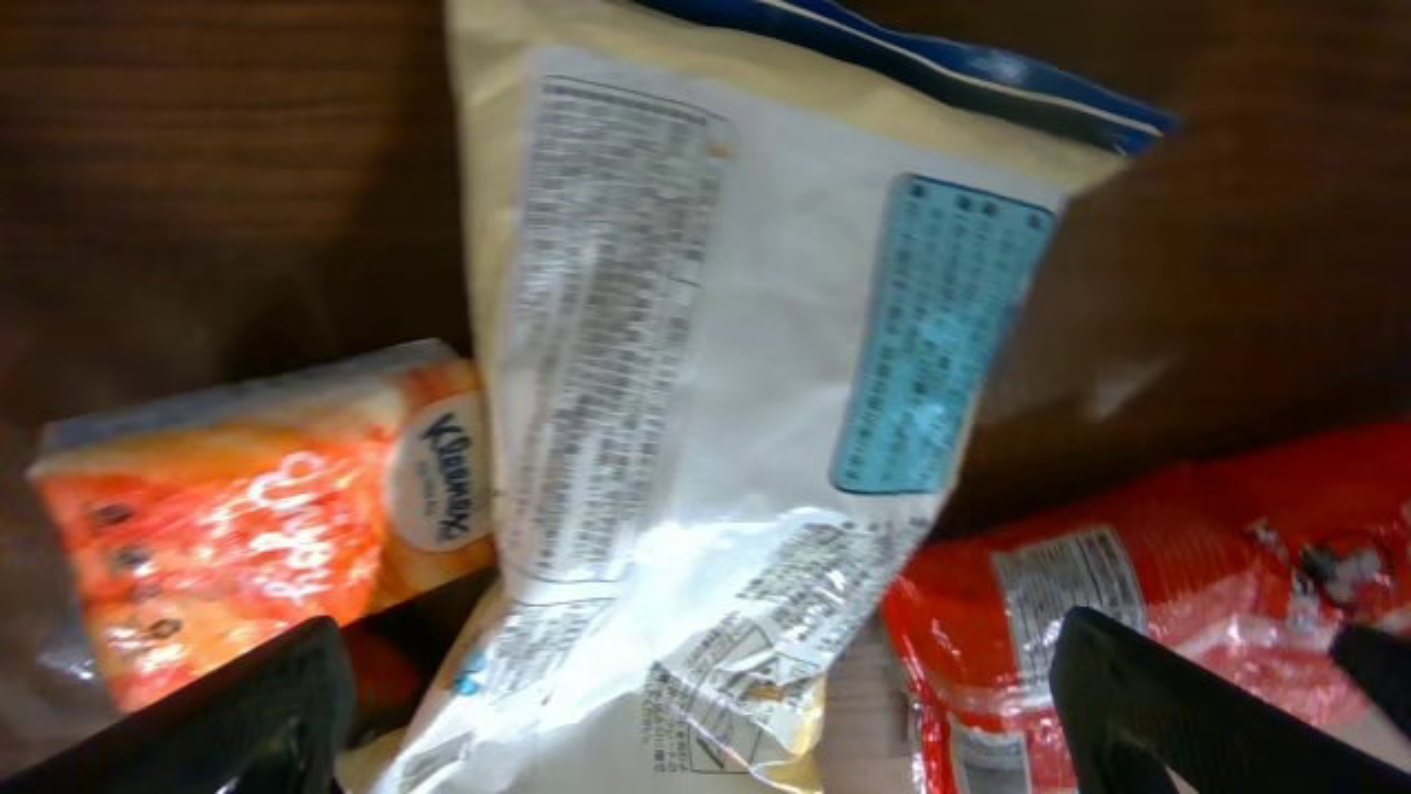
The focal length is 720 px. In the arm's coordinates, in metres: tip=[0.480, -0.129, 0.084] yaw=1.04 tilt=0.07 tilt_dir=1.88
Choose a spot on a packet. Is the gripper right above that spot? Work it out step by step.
Packet: at (761, 223)
Going straight down, the gripper lands at: (692, 516)
Gap right in the image: about 0.012 m
Gap up in the image: about 0.048 m
Image right, in the arm's axes = (cos(yaw), sin(yaw)) = (cos(1.04), sin(1.04)) = (0.506, 0.862)
Image up, in the arm's axes = (-sin(yaw), cos(yaw)) = (-0.862, 0.506)
Move = gap right * image right + gap up * image up = 0.012 * (0.506, 0.862) + 0.048 * (-0.862, 0.506) = (-0.035, 0.035) m
Target = tip + move = (0.480, -0.129) + (-0.035, 0.035) = (0.445, -0.094) m
Length of the move = sqrt((-0.035)^2 + 0.035^2) = 0.049 m
Lined up (within 0.02 m)? 0.049 >= 0.02, so no
